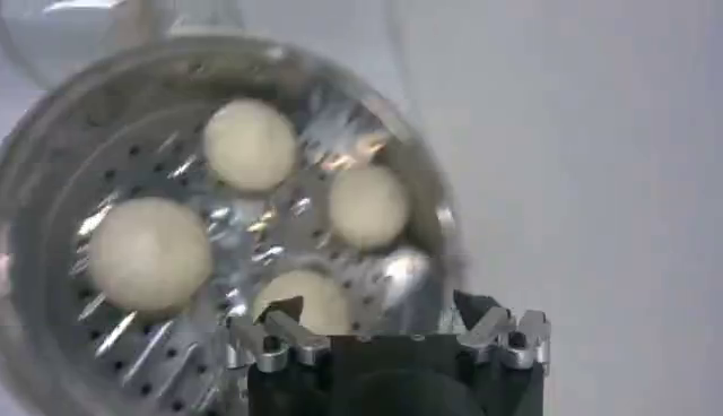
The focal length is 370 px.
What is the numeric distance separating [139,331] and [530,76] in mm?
478

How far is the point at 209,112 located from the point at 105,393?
22.6cm

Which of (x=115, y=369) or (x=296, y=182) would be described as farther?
(x=296, y=182)

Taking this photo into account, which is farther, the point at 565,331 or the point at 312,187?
the point at 565,331

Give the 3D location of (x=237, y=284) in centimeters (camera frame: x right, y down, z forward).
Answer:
(-9.6, 5.4, 28.0)

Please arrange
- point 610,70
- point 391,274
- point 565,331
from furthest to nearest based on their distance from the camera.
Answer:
point 565,331, point 610,70, point 391,274

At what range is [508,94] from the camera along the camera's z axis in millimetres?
479

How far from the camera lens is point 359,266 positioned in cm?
32.4

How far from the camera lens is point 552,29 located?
0.418 m

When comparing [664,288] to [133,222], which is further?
[664,288]

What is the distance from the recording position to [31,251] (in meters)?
0.217

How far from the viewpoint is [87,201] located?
260 mm

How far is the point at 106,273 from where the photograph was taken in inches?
8.66

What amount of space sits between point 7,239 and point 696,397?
0.498 m

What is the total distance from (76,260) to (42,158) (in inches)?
2.73

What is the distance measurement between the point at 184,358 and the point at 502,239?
15.93 inches

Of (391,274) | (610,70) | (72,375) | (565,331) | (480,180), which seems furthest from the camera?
(480,180)

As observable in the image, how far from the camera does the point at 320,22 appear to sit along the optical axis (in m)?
0.636

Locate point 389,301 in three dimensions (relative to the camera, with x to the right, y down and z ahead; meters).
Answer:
(0.022, 0.076, 0.320)

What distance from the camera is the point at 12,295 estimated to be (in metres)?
0.192

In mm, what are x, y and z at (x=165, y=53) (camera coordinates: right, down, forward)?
(-139, -112, 256)

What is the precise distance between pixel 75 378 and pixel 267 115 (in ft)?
0.702

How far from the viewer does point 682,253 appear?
320 mm
